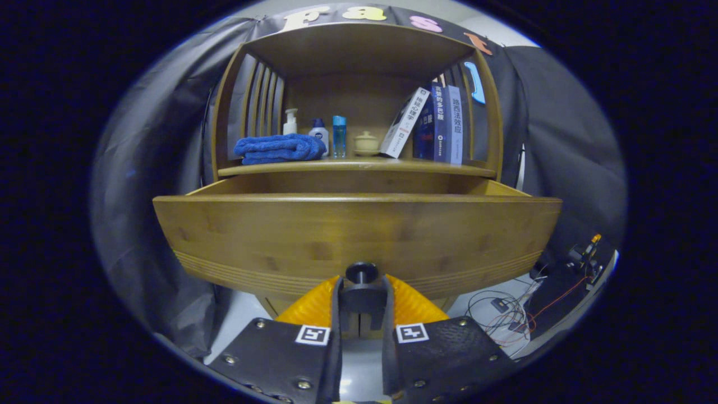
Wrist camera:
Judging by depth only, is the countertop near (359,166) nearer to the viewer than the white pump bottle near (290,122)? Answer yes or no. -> Yes.
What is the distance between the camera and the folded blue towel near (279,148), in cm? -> 30.3 centimeters.
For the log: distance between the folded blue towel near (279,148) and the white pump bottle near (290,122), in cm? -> 26.3 centimeters.
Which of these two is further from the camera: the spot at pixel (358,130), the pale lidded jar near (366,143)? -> The spot at pixel (358,130).
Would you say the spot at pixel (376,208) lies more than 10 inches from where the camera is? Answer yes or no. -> No.
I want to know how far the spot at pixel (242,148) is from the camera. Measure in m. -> 0.289 meters.
